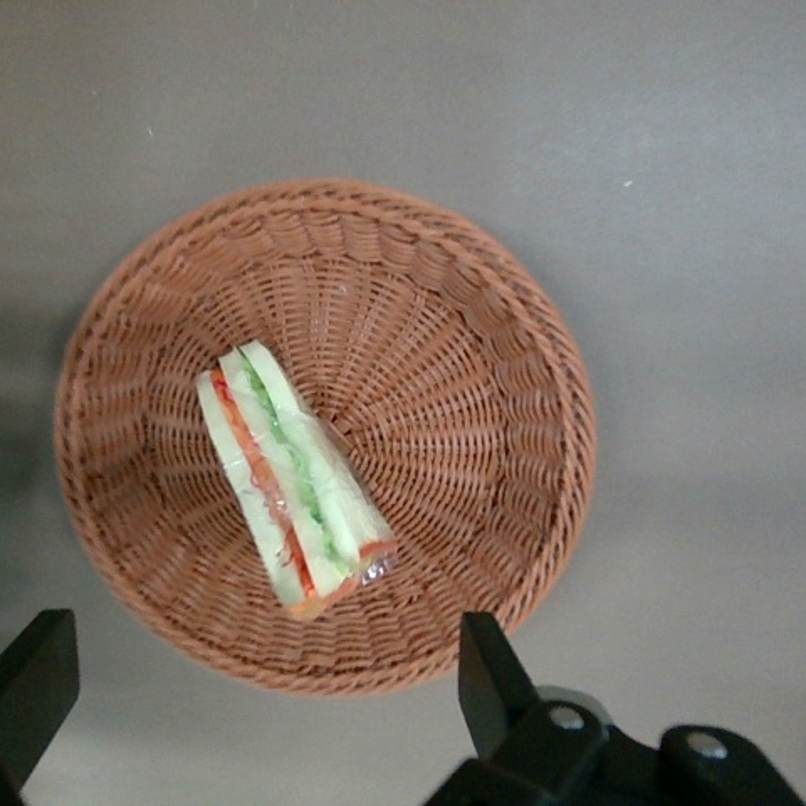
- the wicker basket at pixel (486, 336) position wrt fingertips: right: 10 centimetres, then up: 6 centimetres, then forward: 21 centimetres
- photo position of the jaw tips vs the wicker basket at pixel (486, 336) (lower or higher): lower
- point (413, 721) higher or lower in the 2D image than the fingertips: lower
